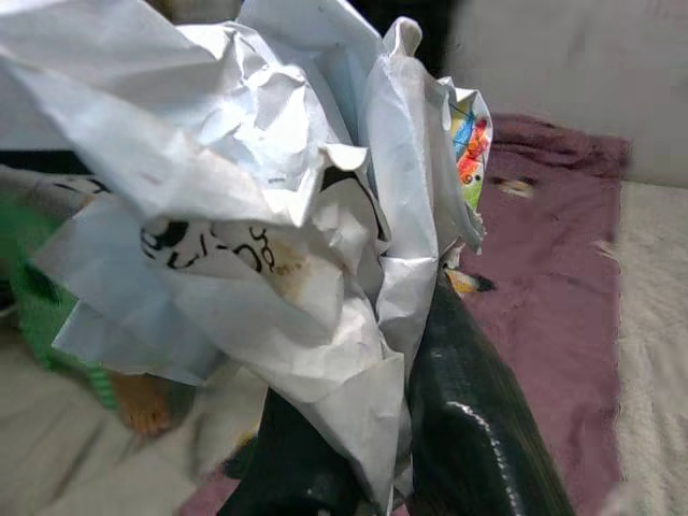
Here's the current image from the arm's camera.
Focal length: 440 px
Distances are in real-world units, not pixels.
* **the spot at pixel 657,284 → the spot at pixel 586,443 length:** 17.2 inches
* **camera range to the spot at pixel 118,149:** 1.9 inches
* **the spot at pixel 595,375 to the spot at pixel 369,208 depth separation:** 19.9 inches
